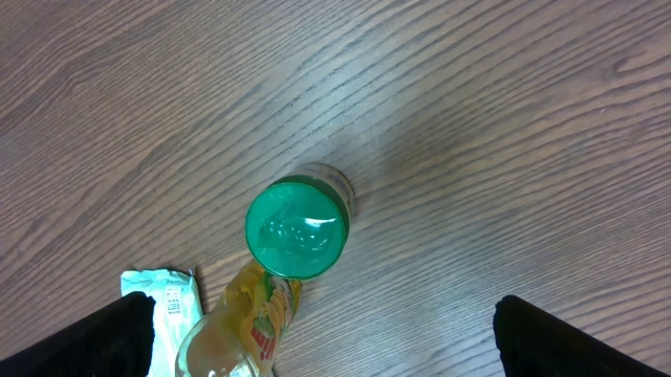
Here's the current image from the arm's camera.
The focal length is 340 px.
To reach the green-lidded jar located at (301,211), which way would the pale pouch located at (171,287) need to slide across the image, right or left?
right
If the gripper moves 14 inches straight forward, do its fingertips overshoot the position level with the pale pouch located at (171,287)? Yes or no?
Yes.
If someone dragged the pale pouch located at (171,287) to the green-lidded jar located at (301,211), would that drag bring the object closer to the camera or farther from it?
closer
To get the pale pouch located at (171,287) to the green-lidded jar located at (301,211), which way does it have to go in the frame: down or up?
up
